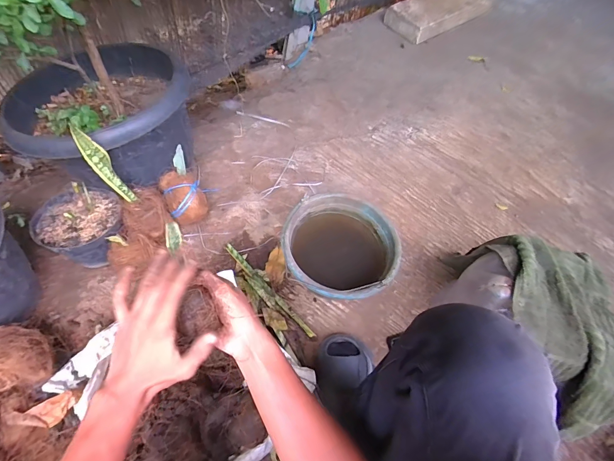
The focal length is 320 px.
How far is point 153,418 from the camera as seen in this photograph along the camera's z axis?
551 mm

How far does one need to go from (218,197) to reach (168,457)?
0.645 m

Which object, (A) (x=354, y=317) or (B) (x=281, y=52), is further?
(B) (x=281, y=52)

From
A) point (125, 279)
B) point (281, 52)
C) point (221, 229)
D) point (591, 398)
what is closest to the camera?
point (125, 279)

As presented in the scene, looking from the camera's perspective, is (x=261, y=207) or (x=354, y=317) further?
(x=261, y=207)

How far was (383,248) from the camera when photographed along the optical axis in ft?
2.414

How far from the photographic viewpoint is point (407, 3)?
4.486 ft

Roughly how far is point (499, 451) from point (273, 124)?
1032 millimetres

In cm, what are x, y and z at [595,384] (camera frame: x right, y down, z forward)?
(44.8, 23.9, 49.5)

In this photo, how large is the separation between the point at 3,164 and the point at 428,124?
149.1 centimetres

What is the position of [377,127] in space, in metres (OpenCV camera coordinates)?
(0.247, -0.357, 1.111)

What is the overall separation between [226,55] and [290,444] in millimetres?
1364

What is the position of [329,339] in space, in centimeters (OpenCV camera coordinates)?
(5.1, 24.4, 71.2)

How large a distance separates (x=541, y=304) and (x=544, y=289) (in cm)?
2.7

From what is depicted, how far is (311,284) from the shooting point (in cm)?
62.4

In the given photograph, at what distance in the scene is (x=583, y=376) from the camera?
1.638 feet

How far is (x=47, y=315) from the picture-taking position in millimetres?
708

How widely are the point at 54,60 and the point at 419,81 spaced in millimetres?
1380

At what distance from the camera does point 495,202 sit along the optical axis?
0.953 meters

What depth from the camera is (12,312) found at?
2.152 ft

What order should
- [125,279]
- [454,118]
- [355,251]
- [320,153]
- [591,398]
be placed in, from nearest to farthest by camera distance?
[125,279], [591,398], [355,251], [320,153], [454,118]

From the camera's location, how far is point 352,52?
1.466 meters

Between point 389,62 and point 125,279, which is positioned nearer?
point 125,279
